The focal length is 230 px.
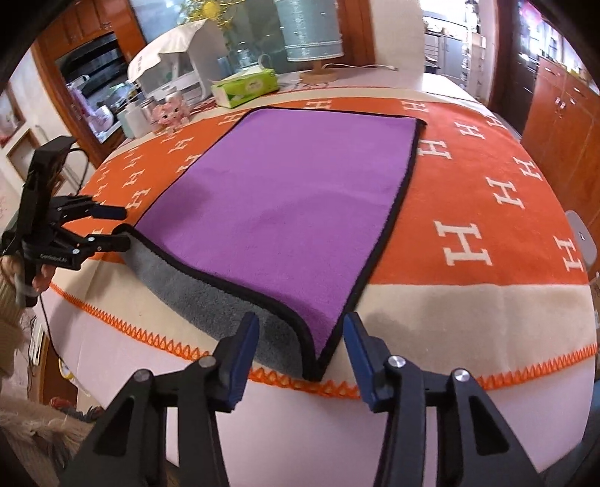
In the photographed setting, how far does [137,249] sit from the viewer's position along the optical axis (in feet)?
0.68

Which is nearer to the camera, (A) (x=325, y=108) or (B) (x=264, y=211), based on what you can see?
(B) (x=264, y=211)

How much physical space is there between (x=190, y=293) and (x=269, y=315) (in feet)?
0.25

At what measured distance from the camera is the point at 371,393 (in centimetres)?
6.8

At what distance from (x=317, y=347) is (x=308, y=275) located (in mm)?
54

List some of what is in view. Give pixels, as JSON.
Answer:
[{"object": "lamp", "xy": [311, 34]}]

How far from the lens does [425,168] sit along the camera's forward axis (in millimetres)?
215

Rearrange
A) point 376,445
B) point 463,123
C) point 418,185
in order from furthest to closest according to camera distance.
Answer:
point 463,123, point 418,185, point 376,445

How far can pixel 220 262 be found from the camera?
19.3cm

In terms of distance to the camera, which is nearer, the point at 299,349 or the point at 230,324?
the point at 299,349

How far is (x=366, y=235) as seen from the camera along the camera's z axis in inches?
7.04

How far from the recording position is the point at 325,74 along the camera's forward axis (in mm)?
421

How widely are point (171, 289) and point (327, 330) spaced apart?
135mm

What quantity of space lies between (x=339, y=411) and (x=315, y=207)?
0.17m

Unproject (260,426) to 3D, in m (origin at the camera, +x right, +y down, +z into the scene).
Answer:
(-0.027, 0.113, 0.122)

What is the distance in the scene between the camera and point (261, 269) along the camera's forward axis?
180 millimetres

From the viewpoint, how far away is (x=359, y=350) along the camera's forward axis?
3.44 inches

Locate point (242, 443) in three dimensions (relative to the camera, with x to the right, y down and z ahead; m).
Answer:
(-0.040, 0.128, 0.116)
